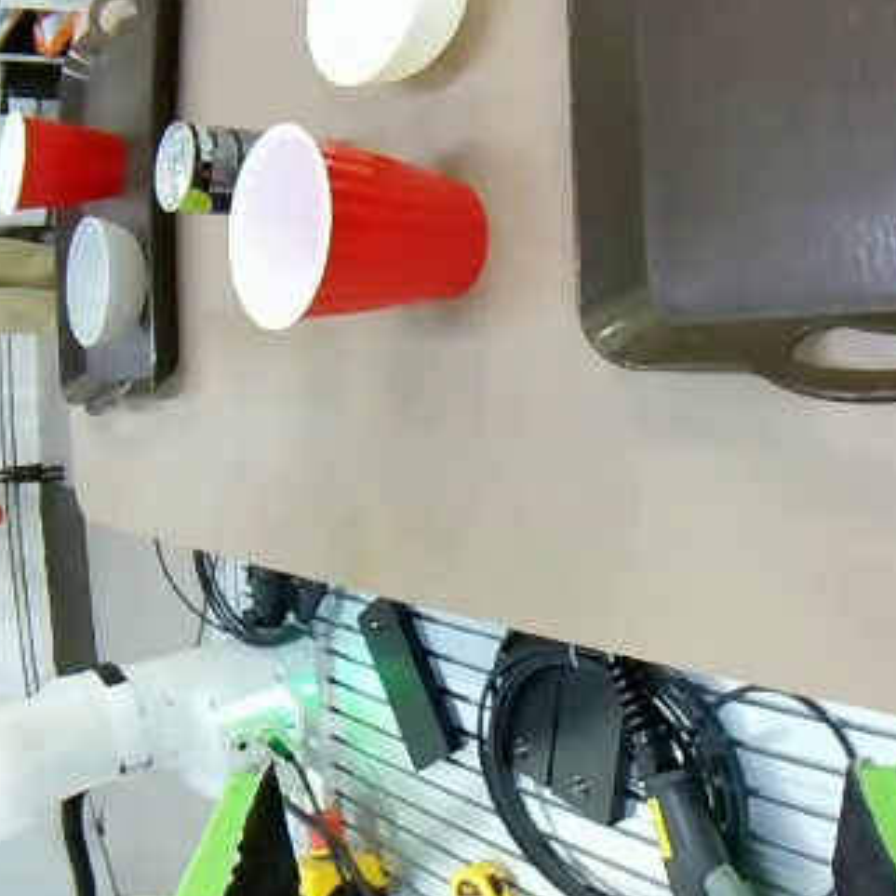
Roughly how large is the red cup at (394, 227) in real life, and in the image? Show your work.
Actual span ≈ 13.4 cm
Edge pixels: (230, 227), (487, 227)
Span in the image = 487 - 230 = 257 px
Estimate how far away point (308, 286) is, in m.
0.444
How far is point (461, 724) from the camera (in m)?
0.820
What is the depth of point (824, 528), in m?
0.386
